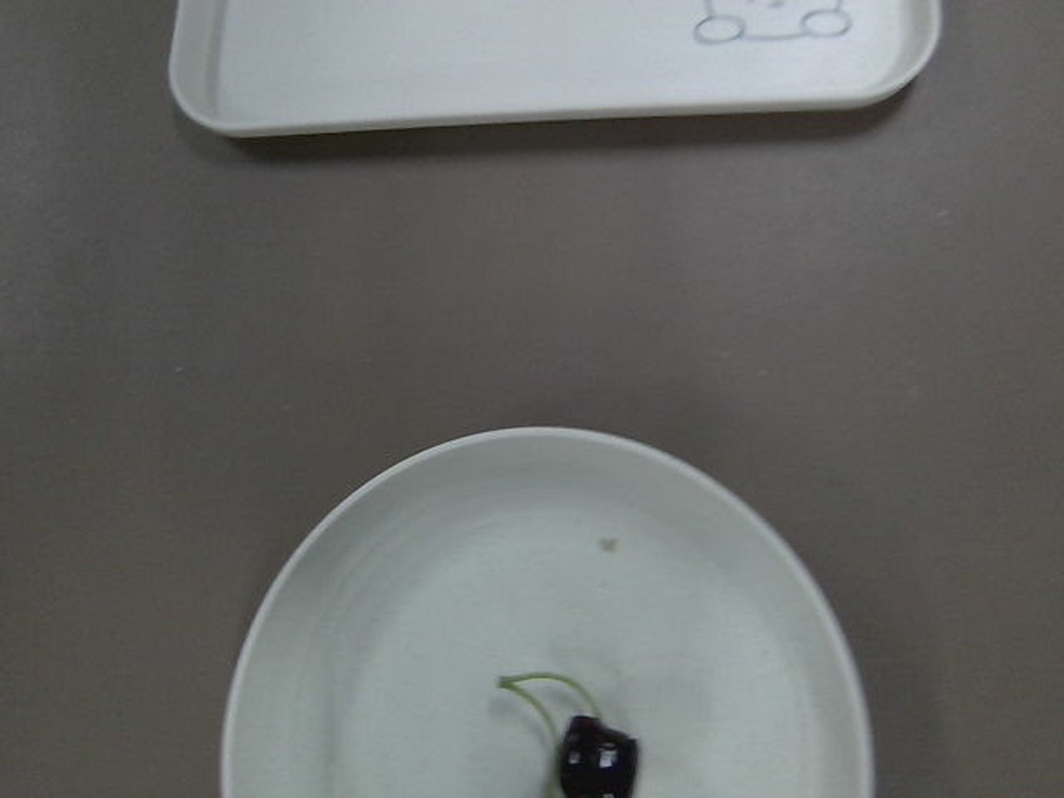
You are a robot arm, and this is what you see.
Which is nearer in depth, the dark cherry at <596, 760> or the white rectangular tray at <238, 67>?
The dark cherry.
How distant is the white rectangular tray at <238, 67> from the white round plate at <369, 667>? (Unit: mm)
252mm.
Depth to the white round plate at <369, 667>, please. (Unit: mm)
264mm.
